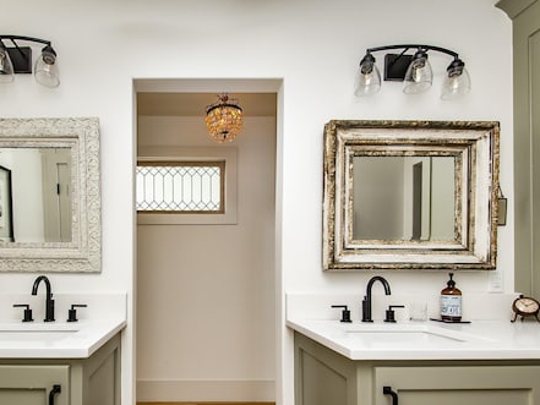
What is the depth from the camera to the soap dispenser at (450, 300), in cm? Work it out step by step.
Opposite edges: (450, 272), (450, 322)
Actual size parallel to the image plane ≈ 23.0 cm
Size in pixels = 322 - 272 = 50 px
Focal length ≈ 380 px
Distance = focal length · actual size / size in pixels = 380 · 23.0 / 50 = 174.8 cm
